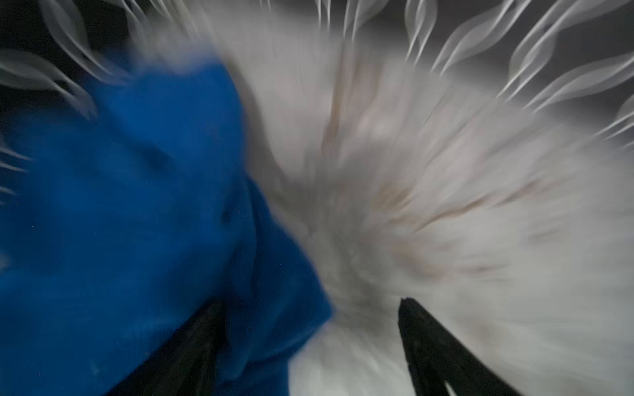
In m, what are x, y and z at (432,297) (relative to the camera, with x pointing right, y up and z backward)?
(0.063, -0.054, -0.117)

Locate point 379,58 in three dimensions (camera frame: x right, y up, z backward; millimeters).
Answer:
(48, 88, -161)

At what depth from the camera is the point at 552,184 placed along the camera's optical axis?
0.134m

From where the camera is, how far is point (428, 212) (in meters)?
0.129

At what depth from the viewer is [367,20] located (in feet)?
0.569

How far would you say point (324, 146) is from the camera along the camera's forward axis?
0.461 ft

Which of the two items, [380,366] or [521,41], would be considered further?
[521,41]

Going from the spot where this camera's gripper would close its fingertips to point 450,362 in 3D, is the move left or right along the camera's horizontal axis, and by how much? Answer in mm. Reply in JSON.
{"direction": "right", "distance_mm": 38}

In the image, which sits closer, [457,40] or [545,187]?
[545,187]

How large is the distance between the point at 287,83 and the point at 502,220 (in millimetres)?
155

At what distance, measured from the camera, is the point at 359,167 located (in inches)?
5.39

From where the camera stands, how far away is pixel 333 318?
114mm

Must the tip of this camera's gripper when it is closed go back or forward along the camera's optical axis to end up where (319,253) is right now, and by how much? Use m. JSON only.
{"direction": "forward", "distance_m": 0.028}

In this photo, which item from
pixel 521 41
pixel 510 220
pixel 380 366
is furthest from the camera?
pixel 521 41

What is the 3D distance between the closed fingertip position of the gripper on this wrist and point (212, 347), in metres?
0.042

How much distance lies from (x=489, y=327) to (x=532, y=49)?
0.175m

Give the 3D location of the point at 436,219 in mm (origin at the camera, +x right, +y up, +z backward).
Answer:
(72, -17, -128)

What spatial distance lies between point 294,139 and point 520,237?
141mm

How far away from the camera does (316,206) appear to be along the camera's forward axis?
5.12 inches

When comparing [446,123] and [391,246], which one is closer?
[391,246]

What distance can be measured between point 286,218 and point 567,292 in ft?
0.510

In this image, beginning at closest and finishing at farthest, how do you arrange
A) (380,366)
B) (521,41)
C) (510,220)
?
(380,366)
(510,220)
(521,41)

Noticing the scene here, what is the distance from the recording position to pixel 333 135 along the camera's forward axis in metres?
0.142

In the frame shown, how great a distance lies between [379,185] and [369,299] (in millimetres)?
60

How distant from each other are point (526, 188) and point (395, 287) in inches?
3.91

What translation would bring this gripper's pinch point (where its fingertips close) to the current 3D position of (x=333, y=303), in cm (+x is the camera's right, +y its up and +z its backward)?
(1.1, -0.6, -2.0)

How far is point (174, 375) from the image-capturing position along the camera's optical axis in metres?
0.065
